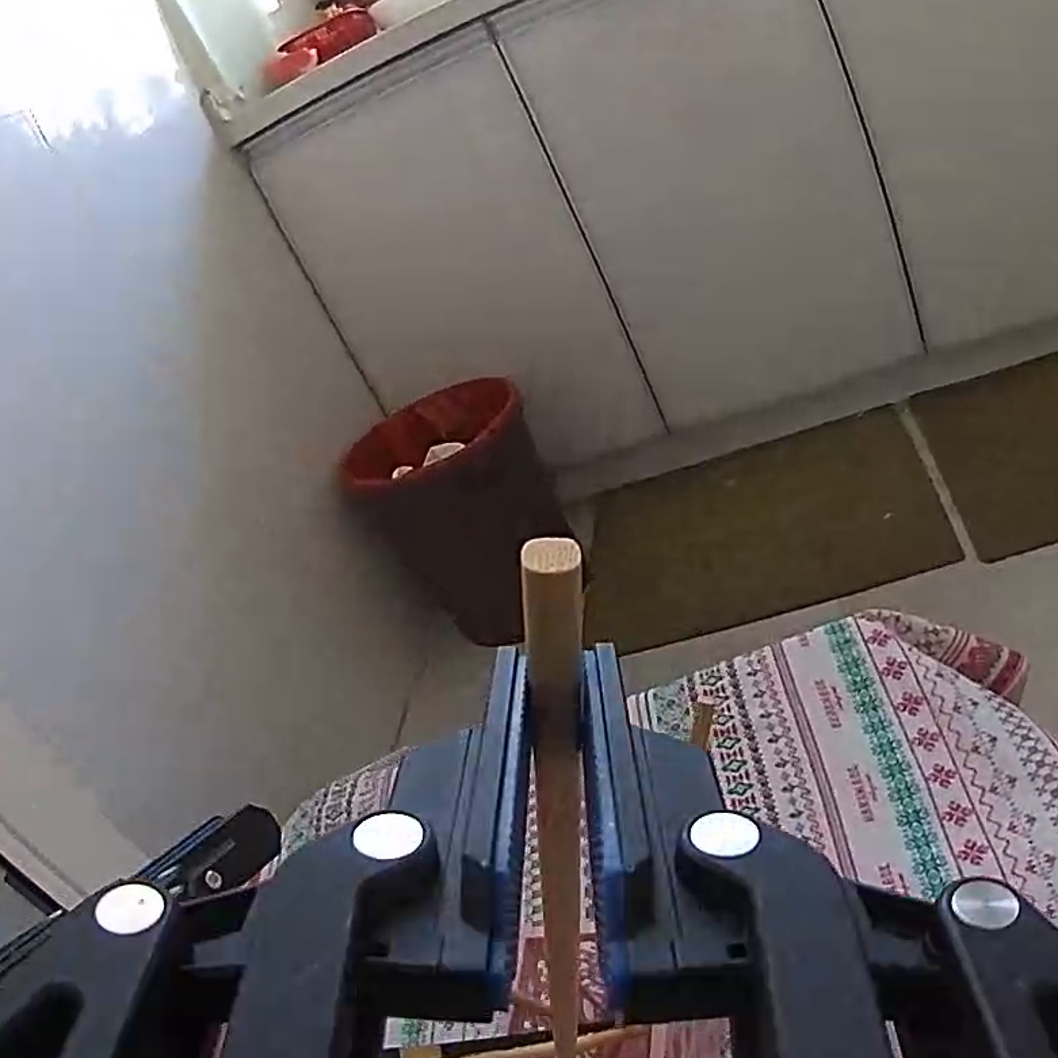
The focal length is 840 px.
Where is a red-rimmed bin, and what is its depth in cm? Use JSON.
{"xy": [454, 519], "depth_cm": 102.5}
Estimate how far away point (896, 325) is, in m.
1.110
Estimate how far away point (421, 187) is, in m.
1.078
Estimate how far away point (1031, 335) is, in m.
1.089
